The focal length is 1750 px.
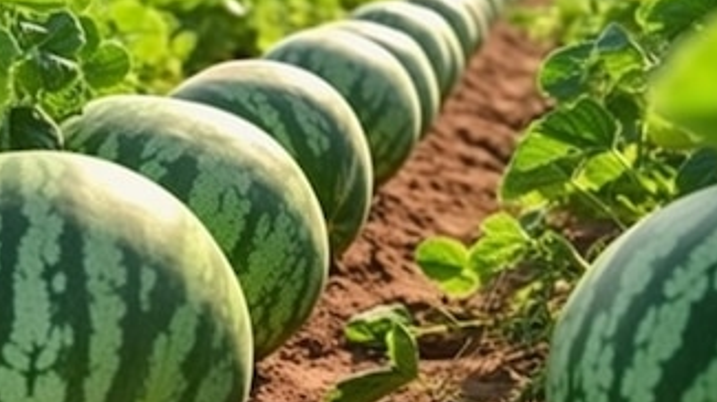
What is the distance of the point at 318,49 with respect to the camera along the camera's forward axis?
5939 mm

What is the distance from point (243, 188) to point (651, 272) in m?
1.42

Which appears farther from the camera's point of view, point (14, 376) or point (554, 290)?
point (554, 290)

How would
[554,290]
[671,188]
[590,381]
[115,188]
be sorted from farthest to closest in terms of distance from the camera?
[554,290] > [671,188] > [115,188] > [590,381]

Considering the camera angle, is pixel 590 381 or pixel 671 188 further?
pixel 671 188

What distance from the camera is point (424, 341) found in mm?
4819

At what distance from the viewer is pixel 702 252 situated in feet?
7.16

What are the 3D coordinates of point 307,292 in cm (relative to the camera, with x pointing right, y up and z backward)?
(-11, -19, -365)

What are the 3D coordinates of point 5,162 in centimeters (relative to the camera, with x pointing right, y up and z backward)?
(-54, 6, -268)

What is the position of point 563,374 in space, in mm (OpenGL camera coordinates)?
(272, -230, -2330)

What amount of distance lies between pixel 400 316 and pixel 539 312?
538mm

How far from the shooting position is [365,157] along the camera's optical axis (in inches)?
184

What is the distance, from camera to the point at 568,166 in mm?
3365

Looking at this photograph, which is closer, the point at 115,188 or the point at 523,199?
the point at 115,188

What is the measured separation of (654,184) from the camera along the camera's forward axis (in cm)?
346

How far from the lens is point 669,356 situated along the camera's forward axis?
2.15m

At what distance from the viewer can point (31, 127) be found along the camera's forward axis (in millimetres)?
2993

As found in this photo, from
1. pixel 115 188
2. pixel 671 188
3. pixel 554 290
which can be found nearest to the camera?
pixel 115 188

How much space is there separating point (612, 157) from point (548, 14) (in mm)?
12589

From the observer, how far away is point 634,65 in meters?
3.31

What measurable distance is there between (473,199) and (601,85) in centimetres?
343

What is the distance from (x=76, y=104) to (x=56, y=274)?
89cm

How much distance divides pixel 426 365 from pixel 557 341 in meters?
2.18
